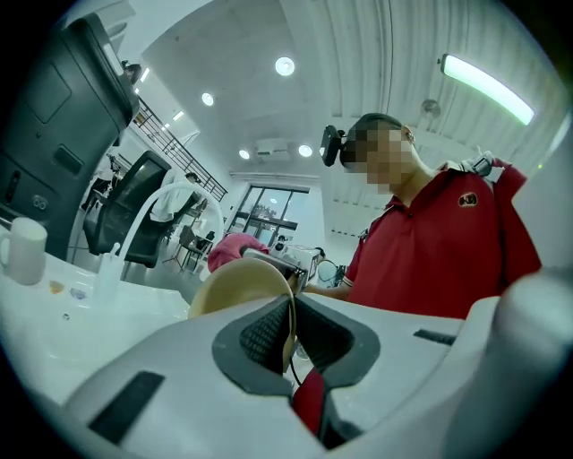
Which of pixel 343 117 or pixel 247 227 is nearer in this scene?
pixel 343 117

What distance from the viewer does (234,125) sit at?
357.2cm

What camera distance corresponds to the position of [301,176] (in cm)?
439.4

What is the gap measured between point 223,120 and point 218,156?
147.1 centimetres

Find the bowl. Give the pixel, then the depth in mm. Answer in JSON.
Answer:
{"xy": [237, 287], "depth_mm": 123}

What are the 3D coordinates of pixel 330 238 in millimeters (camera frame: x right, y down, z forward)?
(1242, 338, 3800)

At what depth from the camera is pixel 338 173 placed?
6.373 feet

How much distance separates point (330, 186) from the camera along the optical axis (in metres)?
2.261

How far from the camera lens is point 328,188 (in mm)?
2305

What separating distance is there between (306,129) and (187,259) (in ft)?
14.153

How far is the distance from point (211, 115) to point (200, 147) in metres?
1.195

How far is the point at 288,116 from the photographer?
9.674ft

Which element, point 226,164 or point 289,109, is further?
point 226,164

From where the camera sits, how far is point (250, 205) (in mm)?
5247

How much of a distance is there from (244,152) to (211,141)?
138.9 cm

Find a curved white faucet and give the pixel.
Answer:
(141, 212)

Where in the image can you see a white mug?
[24, 251]

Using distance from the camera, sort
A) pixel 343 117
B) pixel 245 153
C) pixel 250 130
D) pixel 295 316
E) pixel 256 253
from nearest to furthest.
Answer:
1. pixel 295 316
2. pixel 256 253
3. pixel 343 117
4. pixel 250 130
5. pixel 245 153

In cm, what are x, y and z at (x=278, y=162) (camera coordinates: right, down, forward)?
(-32.0, -227.4, 447.4)

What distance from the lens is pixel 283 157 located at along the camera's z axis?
4206 mm

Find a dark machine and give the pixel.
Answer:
(54, 116)
